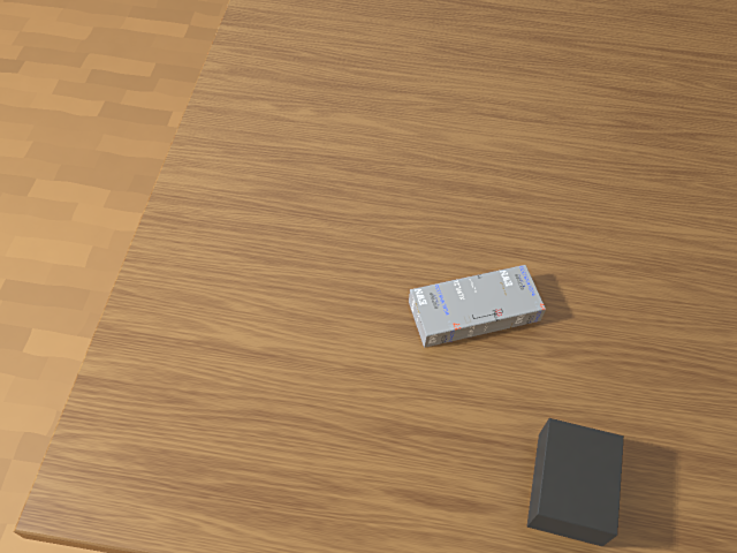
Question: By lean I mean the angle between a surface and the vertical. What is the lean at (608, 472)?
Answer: Approximately 90 deg.

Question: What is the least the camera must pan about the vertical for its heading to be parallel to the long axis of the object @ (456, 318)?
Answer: Approximately 73 deg.

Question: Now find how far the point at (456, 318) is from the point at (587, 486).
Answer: Approximately 20.8 centimetres.

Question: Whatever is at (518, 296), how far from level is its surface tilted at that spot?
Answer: Approximately 0 deg.

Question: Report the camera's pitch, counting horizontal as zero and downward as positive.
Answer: Approximately 57 deg.

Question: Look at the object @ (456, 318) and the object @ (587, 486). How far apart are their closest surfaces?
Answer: Approximately 11.9 centimetres.

